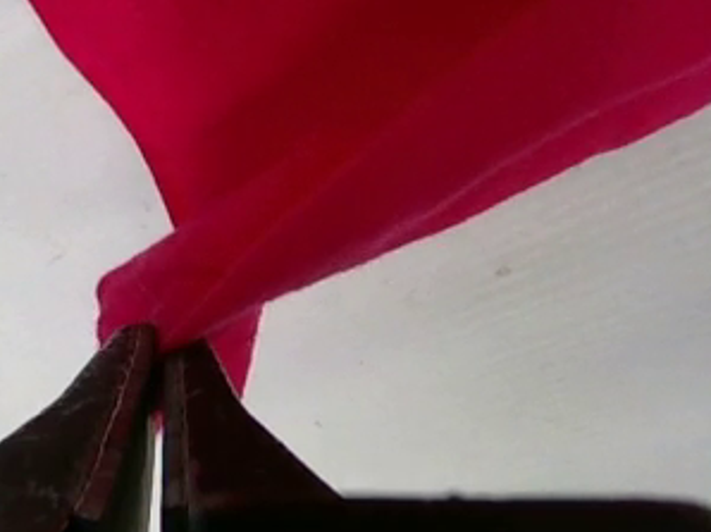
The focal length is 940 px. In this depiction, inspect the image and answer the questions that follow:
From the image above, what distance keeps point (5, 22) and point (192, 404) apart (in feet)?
0.399

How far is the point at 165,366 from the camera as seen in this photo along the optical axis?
13.1 cm

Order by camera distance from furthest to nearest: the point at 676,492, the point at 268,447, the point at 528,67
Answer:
the point at 676,492 → the point at 528,67 → the point at 268,447

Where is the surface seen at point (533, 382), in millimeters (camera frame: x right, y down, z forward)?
(44, 29, 246)

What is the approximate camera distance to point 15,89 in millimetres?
202

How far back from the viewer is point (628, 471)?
0.264m

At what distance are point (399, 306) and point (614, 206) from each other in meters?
0.055

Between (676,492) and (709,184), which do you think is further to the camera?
(676,492)

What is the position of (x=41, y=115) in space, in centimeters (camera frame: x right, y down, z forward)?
(-7.2, -3.5, 20.6)

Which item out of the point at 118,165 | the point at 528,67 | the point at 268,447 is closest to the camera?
the point at 268,447

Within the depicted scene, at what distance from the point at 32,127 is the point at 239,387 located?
8.9 cm

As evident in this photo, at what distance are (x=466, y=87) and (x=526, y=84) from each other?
11 mm

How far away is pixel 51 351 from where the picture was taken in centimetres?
25.9

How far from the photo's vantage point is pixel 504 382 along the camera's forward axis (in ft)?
0.811

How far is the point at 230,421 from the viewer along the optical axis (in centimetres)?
10.3

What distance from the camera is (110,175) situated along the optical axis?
216 mm

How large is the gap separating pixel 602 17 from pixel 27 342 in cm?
17.2

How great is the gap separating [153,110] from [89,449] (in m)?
0.121

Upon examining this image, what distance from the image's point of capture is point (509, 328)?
9.24 inches

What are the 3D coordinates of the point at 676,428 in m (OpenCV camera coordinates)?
(0.079, 0.041, 0.252)

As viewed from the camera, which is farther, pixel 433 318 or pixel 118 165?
pixel 433 318

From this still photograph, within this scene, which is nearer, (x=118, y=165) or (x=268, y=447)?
(x=268, y=447)

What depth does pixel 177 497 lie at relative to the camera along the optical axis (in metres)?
0.086
